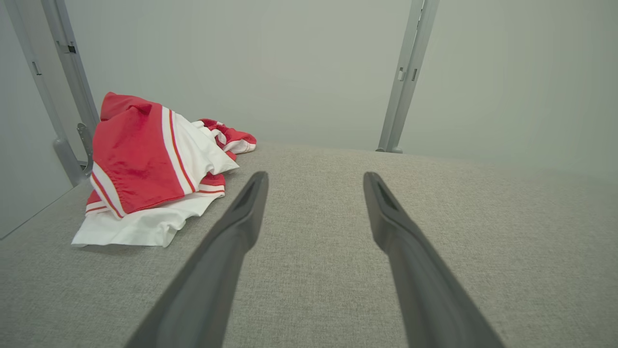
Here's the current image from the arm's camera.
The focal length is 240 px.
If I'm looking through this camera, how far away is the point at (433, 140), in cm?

That's 70.4 cm.

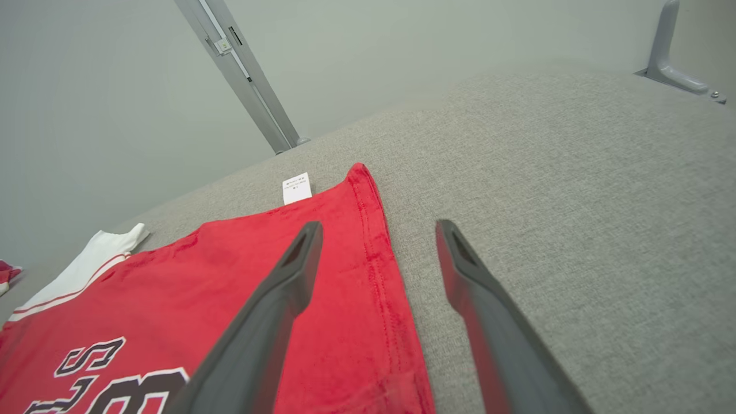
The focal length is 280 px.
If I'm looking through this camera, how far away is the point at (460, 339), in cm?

That's 14.4 cm.

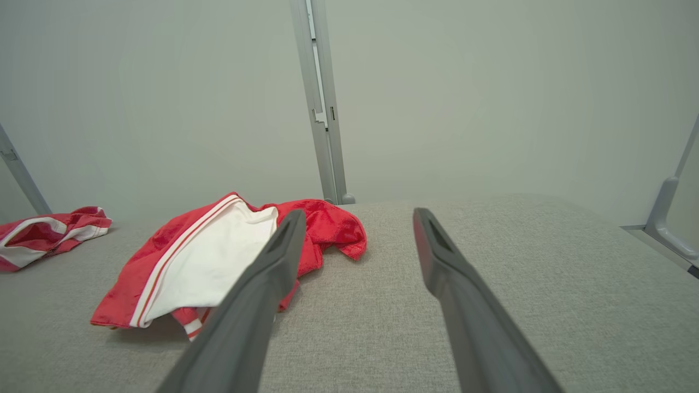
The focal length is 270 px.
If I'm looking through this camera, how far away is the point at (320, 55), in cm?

That's 58.4 cm.

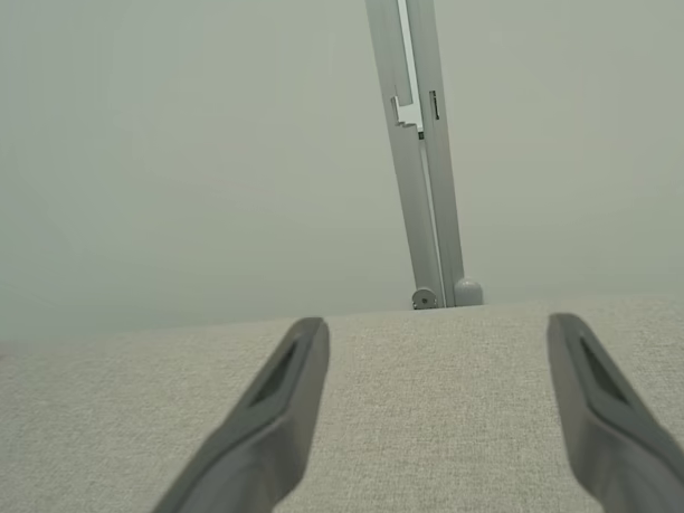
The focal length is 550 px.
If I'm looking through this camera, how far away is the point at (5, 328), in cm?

That's 92.1 cm.

